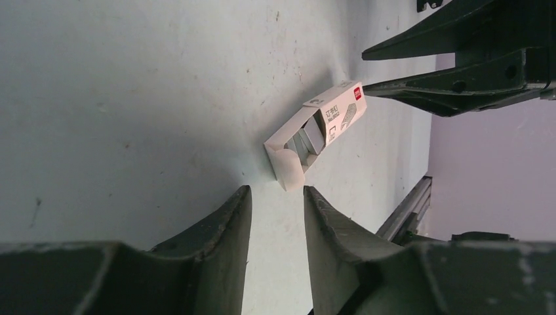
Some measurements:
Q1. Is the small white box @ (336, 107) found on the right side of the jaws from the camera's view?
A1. Yep

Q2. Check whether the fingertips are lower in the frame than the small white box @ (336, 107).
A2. Yep.

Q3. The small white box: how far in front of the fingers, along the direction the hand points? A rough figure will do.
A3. About 0.06 meters, forward only.

